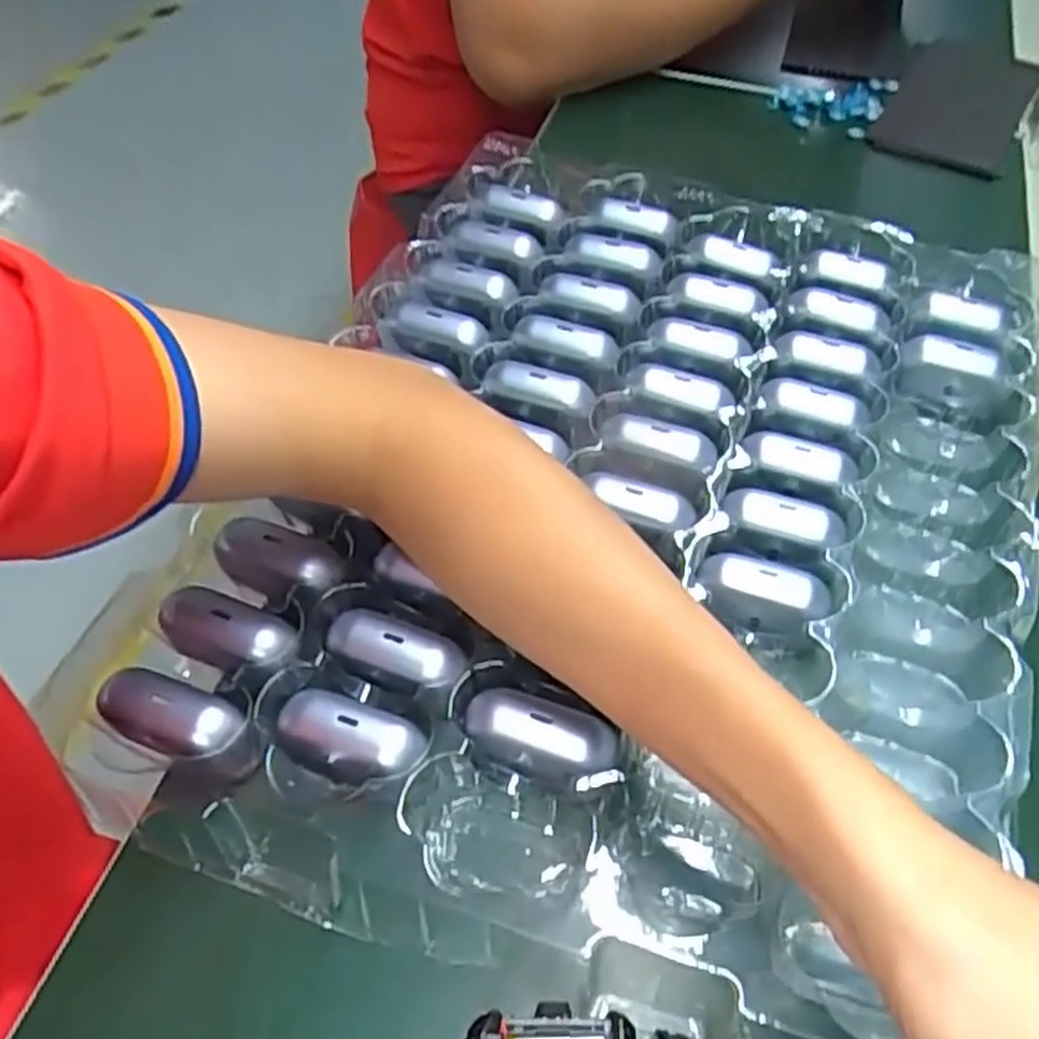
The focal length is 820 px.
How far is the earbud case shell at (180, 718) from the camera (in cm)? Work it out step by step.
Edge pixels: (101, 687), (233, 743)
Actual size ≈ 5.4 cm
Size in the image = sqrt((233 - 101)^2 + (743 - 687)^2) = 143 px
Depth = focal length * actual size / size in the image = 820 * 5.4 / 143 = 31.0 cm
